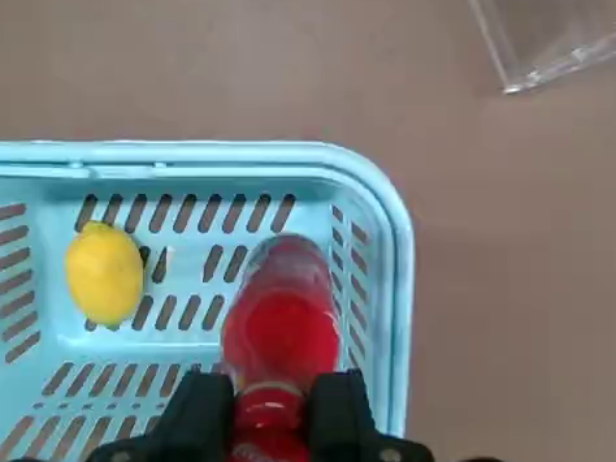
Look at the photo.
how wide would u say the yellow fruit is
Roughly 6.2 centimeters.
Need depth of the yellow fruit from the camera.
Roughly 39.7 centimeters.
